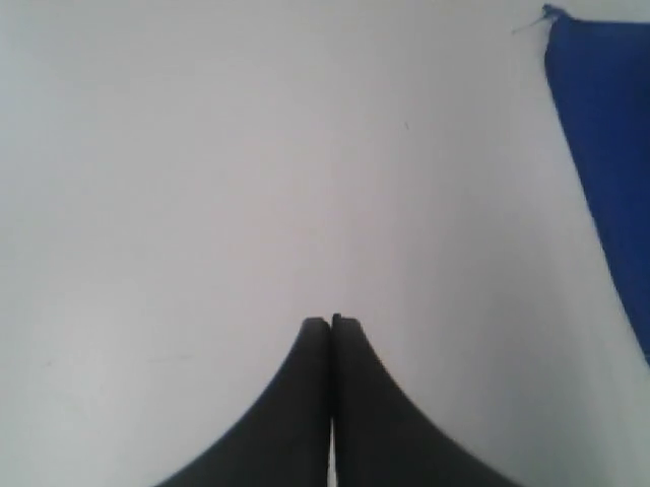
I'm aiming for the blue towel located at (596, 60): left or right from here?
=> right
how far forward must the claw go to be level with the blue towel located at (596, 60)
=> 33.2 cm
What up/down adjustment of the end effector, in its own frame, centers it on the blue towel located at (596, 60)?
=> up by 5.0 cm
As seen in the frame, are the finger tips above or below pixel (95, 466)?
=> above
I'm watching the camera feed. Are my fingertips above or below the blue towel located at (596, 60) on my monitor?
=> below
